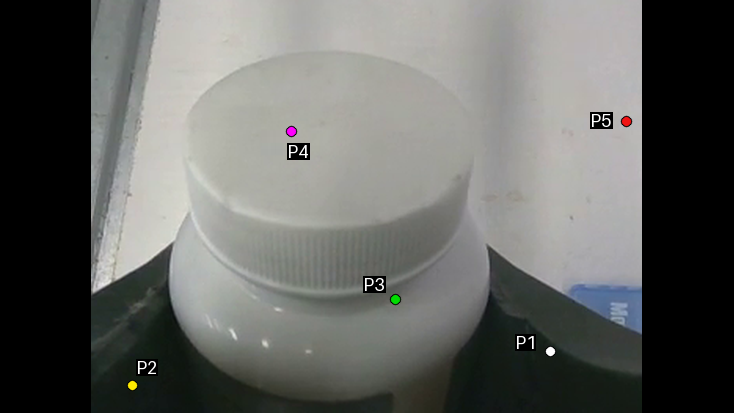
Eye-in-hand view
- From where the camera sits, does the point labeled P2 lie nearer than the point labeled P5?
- Yes.
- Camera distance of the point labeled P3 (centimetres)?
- 8.0 centimetres.
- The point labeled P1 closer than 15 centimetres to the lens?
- Yes.
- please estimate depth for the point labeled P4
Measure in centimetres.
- 7.9 centimetres.
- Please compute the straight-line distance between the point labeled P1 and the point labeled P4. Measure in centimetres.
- 4.1 centimetres.
